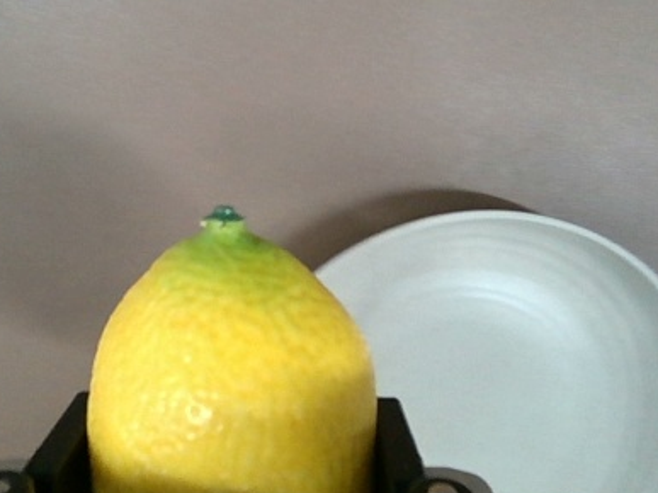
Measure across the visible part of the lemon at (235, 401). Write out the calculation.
Actual size ≈ 5.7 cm
Edge pixels: (90, 401), (374, 401)
Size in the image = 374 - 90 = 284 px
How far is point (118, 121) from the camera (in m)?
0.255
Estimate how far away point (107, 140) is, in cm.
25.6
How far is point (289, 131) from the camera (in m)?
0.258
